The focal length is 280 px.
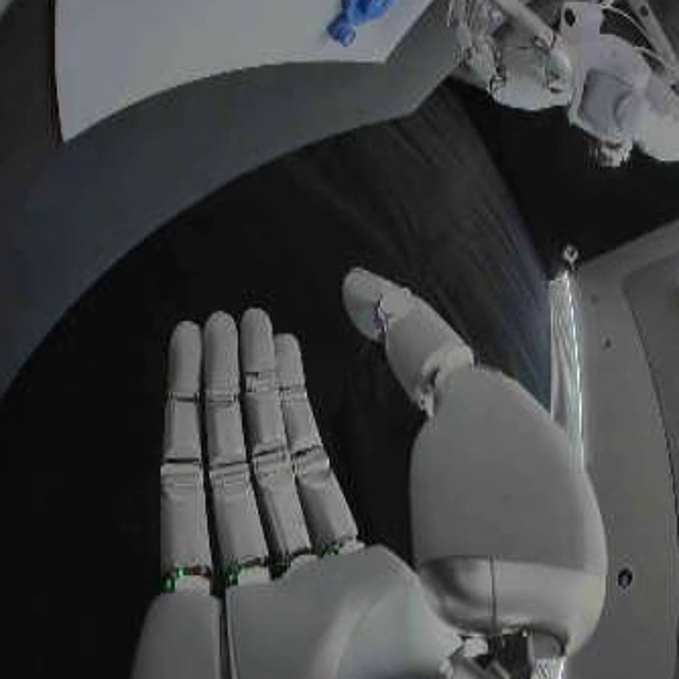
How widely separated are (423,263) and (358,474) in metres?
0.84

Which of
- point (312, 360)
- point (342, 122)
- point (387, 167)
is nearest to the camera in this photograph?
point (342, 122)

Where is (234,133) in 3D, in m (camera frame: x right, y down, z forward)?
(-0.109, -0.173, 0.252)

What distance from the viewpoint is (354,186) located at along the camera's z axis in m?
1.01

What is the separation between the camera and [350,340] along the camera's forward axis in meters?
0.76

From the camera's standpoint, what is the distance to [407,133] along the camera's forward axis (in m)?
1.51

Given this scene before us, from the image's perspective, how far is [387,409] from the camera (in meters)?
0.77

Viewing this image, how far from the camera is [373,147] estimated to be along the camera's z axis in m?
1.20

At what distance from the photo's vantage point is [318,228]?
2.686 ft

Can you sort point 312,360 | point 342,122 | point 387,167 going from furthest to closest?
point 387,167 > point 312,360 > point 342,122

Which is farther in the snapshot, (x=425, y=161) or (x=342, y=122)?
(x=425, y=161)

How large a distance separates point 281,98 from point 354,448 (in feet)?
1.92

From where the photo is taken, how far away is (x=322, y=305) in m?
0.74

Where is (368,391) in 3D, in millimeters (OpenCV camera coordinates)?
(80, 113, 743)

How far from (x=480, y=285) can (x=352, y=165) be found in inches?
41.10

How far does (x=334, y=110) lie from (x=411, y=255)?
81.3 cm

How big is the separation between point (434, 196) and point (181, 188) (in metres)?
1.51

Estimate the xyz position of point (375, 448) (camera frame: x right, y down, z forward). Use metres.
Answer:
(0.092, 0.226, 0.690)

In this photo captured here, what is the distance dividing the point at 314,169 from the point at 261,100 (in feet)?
2.30

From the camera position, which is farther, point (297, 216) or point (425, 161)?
point (425, 161)

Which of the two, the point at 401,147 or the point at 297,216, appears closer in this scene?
the point at 297,216

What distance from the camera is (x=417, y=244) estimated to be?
119.8 cm

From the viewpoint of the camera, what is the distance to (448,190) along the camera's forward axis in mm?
1651
